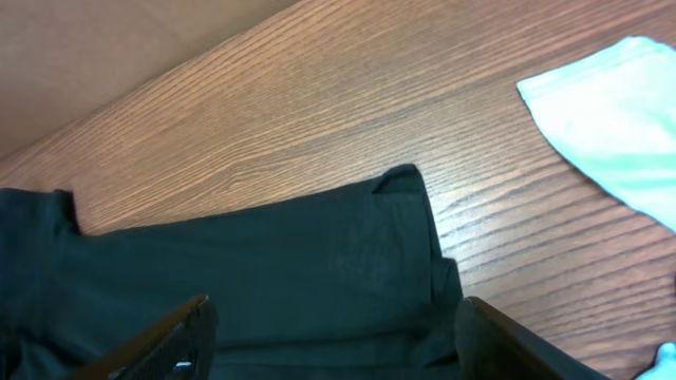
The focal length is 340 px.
> If the jaws kept going straight ahead, would they pass within 2 inches of the black cloth located at 320,269? True or false?
False
> What advance is still needed to bring the fingertips level with the black cloth located at 320,269? Answer in inches. Leave out the unit.
6.5
> The white garment located at 602,100 — how much sideways and how much up or down to line up? Answer in inches.
7.5 to the right, then 1.1 up
> How far is it, along the gripper's heading, from the fingertips to the white garment located at 602,100? Answer in inches. Leave out the unit.
6.9
